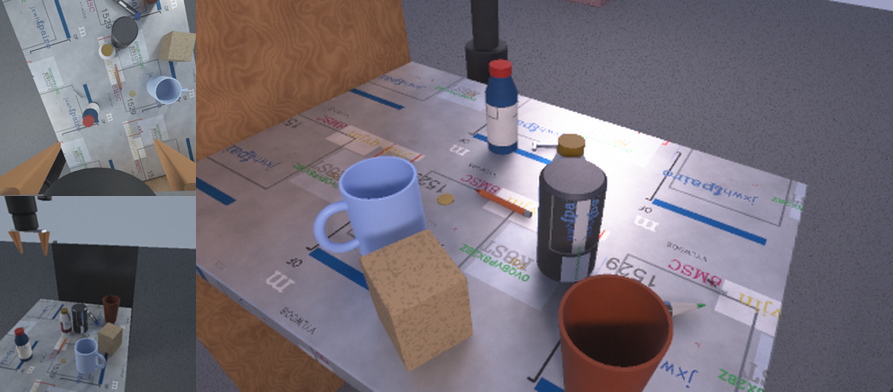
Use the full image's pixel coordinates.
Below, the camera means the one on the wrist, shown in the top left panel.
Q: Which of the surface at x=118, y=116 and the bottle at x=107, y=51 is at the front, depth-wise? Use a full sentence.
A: The surface at x=118, y=116 and the bottle at x=107, y=51 differ in depth, and the closer of them is the bottle at x=107, y=51.
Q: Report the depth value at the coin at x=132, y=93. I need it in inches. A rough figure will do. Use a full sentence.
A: The range from the camera to the coin at x=132, y=93 is 20 in.
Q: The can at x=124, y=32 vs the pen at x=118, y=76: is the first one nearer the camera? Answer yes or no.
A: yes
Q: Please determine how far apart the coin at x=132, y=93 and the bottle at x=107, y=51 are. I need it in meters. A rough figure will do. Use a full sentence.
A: The real-world distance between the coin at x=132, y=93 and the bottle at x=107, y=51 is approximately 0.19 m.
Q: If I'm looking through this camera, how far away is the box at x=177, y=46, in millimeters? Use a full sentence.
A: The camera is separated from the box at x=177, y=46 by 401 mm.
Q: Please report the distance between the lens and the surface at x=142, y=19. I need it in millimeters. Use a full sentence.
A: The range from the camera to the surface at x=142, y=19 is 469 mm.
